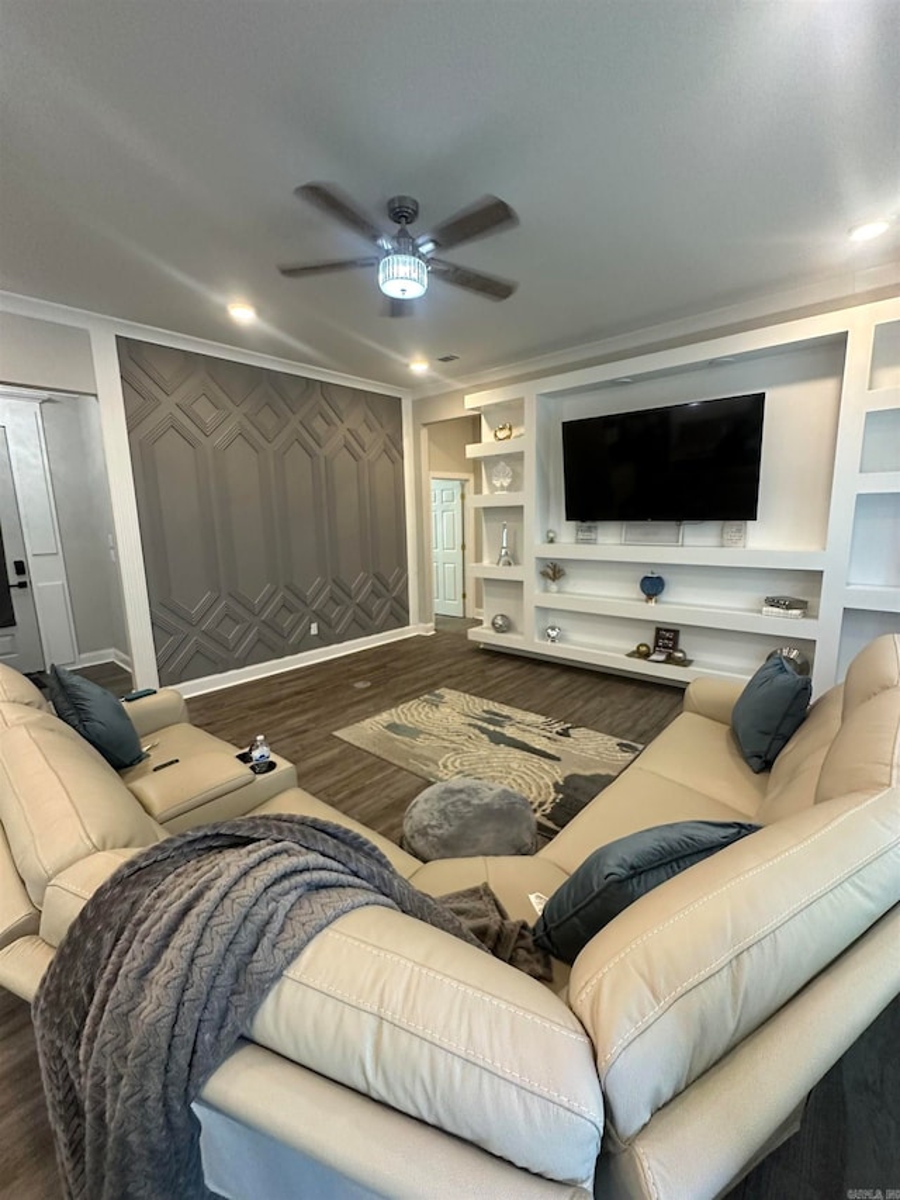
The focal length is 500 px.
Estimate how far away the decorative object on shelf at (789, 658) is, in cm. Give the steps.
Edges: (767, 655), (811, 669)
Physical size ≈ 31.6 cm
Apparent size = √((811 - 767)² + (669 - 655)²) = 46 px
Distance from the camera = focal length · physical size / apparent size = 500 · 31.6 / 46 = 343.5 cm
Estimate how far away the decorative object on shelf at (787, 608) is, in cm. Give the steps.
Edges: (762, 605), (808, 608)
Physical size ≈ 32.7 cm
Apparent size = √((808 - 762)² + (608 - 605)²) = 46 px
Distance from the camera = focal length · physical size / apparent size = 500 · 32.7 / 46 = 355.4 cm
